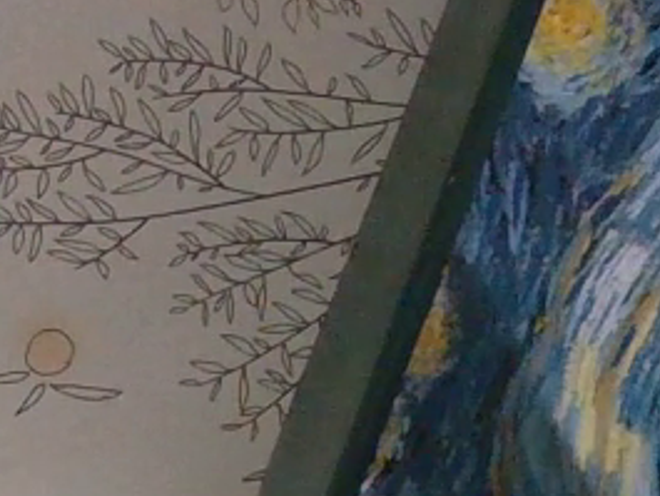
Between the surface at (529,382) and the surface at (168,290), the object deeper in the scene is the surface at (168,290).
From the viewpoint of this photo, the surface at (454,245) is 110 mm away.
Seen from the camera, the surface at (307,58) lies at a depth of 179 mm.
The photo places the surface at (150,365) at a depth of 165 mm.
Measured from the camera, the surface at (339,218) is 175 mm away.
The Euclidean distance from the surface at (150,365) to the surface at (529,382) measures 76 mm.
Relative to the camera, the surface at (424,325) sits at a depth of 109 mm.
